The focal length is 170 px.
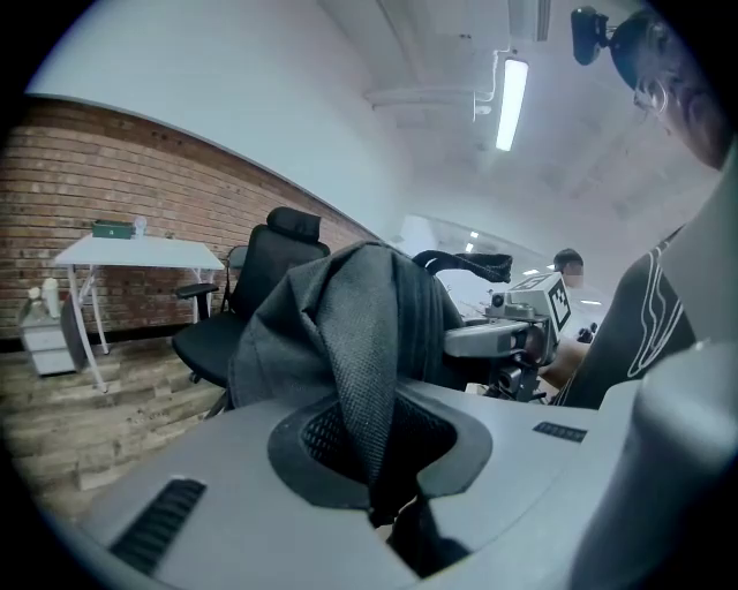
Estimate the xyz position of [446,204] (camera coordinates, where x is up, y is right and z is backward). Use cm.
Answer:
(150.0, 129.9, -256.8)

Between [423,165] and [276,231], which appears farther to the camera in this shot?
[423,165]

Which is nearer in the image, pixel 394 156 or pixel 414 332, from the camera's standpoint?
pixel 414 332

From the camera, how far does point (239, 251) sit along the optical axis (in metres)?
1.155

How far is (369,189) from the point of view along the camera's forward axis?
2070 mm

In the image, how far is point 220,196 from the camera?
89.8cm

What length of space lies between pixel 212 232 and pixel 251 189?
0.435 meters

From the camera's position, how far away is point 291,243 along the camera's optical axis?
3.058 ft

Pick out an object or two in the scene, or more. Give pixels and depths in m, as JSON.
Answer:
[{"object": "chair", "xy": [249, 301], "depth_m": 0.888}]

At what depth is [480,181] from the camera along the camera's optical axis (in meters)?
2.226

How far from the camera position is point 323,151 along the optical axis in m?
1.279

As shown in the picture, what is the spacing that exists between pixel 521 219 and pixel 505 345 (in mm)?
3155

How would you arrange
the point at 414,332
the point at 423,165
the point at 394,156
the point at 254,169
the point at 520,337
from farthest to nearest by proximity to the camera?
the point at 423,165 → the point at 394,156 → the point at 254,169 → the point at 520,337 → the point at 414,332

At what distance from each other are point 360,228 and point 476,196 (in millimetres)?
1954

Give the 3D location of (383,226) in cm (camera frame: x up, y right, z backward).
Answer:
(112.3, 24.1, -275.1)

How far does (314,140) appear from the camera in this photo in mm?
1143

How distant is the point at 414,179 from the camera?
107.93 inches

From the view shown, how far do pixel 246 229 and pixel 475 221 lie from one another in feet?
9.878
